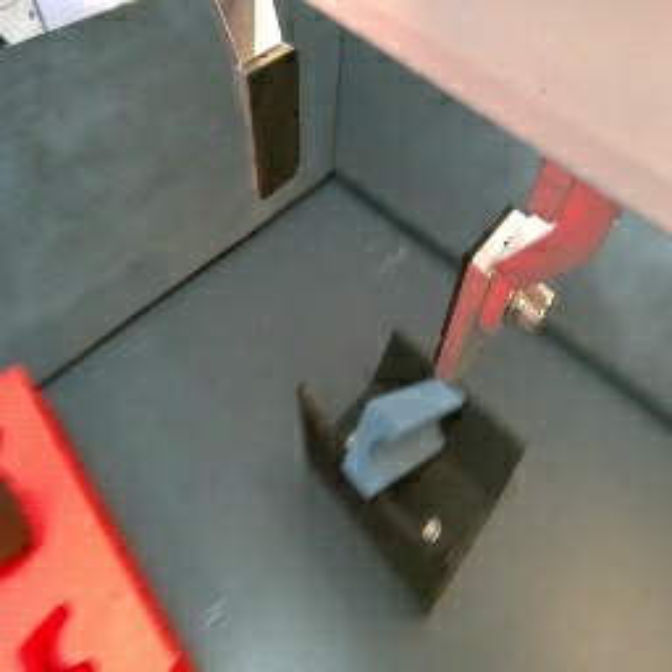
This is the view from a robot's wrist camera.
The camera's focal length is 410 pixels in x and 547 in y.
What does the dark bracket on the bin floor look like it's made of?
It looks like dark sheet metal, though it could be a stiff plastic.
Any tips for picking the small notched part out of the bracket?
Open the jaws enough to clear the bracket's upright sides, then grip the part gently and lift it straight out.
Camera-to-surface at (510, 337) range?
It's about 15.0 in away.
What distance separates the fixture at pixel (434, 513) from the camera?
About 11.5 in.
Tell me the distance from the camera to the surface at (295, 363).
Depth: 14.8 in.
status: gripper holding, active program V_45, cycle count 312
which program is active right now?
The active program is V_45.
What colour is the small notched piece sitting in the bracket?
The notched piece is light blue.
